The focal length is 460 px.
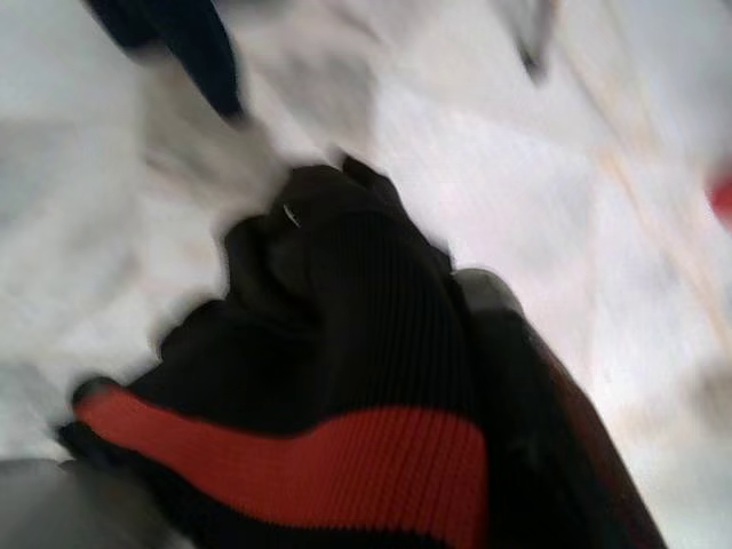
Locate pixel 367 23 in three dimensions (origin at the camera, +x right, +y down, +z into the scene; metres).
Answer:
(0.000, -0.340, 0.633)

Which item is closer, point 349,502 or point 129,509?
point 349,502

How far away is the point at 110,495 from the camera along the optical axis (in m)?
0.108

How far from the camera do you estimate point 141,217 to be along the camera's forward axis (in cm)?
60.5

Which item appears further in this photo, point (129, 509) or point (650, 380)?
point (650, 380)

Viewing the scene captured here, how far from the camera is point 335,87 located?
62.9cm

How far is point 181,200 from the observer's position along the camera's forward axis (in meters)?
0.609

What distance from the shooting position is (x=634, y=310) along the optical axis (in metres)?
0.693

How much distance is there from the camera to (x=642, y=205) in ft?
2.262

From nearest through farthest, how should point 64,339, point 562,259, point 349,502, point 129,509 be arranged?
point 349,502 → point 129,509 → point 64,339 → point 562,259

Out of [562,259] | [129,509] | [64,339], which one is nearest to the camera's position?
[129,509]

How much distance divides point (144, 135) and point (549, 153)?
556 millimetres

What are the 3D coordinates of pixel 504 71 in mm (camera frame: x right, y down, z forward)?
(194, -284, 656)

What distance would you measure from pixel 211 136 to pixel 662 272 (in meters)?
0.679

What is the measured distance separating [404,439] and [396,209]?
0.049 m

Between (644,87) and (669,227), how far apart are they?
0.693 ft

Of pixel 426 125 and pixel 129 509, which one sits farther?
pixel 426 125

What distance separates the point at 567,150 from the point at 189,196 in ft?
1.750

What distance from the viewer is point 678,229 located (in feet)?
2.291

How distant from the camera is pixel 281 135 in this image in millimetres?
622

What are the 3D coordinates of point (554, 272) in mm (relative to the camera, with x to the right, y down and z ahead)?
(270, 1, 674)

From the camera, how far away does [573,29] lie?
2.195ft

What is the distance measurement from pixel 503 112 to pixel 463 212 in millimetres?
153
